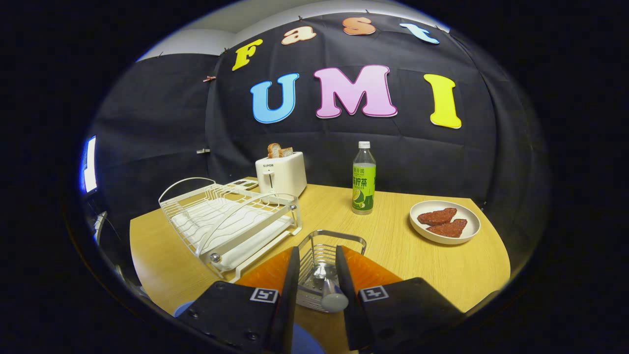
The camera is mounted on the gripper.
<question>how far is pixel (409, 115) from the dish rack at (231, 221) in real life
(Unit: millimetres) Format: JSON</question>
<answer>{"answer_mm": 749}</answer>
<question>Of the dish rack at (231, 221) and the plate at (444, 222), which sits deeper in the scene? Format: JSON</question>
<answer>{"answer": "dish rack"}</answer>
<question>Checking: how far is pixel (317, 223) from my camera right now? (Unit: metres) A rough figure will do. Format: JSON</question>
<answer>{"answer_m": 0.39}</answer>
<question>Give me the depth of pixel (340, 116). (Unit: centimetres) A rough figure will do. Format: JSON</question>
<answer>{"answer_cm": 61}</answer>
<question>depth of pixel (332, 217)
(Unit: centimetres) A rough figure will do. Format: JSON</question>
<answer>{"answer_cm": 41}</answer>
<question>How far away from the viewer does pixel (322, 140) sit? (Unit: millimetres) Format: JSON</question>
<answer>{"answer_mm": 671}</answer>
